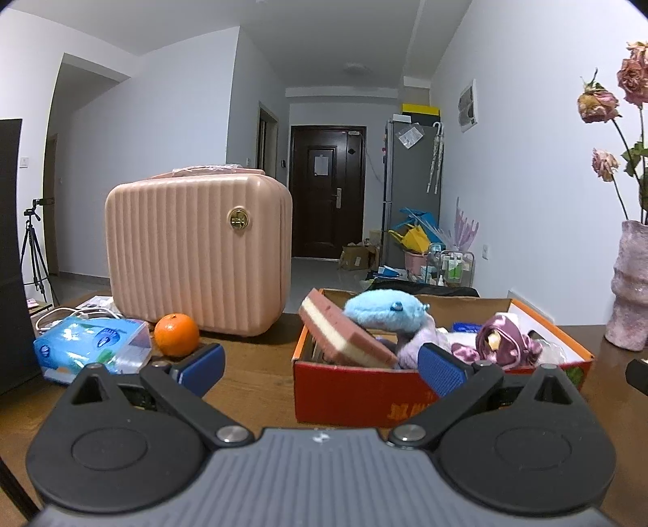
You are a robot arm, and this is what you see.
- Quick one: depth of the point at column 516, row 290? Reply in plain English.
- Looks like 1.27 m.
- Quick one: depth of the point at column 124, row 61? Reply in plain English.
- Looks like 2.19 m.
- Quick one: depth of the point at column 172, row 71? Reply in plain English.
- Looks like 2.32 m.
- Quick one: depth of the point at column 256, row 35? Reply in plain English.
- Looks like 2.41 m.
